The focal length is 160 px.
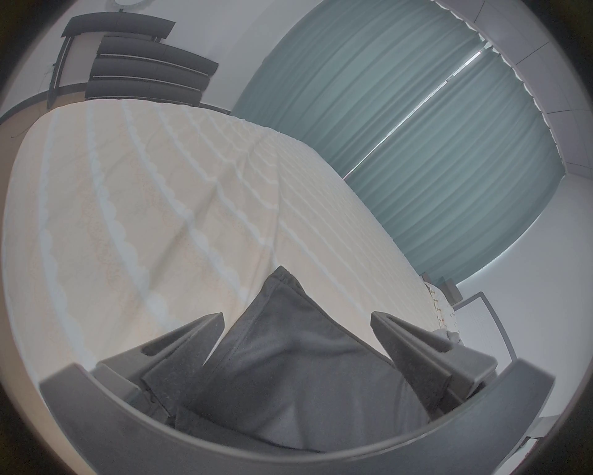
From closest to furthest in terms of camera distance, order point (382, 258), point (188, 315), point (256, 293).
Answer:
point (188, 315) < point (256, 293) < point (382, 258)

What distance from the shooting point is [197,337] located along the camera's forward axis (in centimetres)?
6.2

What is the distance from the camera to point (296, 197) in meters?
0.388

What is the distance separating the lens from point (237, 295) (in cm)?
16.1

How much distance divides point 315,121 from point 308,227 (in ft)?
4.957

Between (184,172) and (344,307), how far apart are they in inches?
13.59

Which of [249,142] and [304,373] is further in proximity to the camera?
[249,142]

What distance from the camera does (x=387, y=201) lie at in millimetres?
1332

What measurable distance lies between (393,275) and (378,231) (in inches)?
14.67

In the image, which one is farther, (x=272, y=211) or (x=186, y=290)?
(x=272, y=211)

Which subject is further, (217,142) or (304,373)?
(217,142)

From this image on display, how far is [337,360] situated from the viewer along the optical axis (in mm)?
173

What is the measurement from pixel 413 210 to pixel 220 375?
1673 millimetres

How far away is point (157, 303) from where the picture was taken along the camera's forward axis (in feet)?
0.341

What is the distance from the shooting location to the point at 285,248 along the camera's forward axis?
0.256m

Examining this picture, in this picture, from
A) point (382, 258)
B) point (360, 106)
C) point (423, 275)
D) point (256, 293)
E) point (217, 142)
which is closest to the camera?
point (256, 293)

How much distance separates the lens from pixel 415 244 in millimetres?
1359

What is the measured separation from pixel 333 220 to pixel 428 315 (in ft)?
2.639

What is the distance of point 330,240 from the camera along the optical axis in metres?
0.374

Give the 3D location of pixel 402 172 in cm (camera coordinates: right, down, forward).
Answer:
(94.8, -57.4, 118.7)

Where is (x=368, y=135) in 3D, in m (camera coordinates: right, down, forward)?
(0.650, -0.908, 1.196)

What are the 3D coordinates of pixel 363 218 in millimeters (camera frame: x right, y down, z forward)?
(340, -96, 767)

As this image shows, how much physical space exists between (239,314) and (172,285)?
72 mm
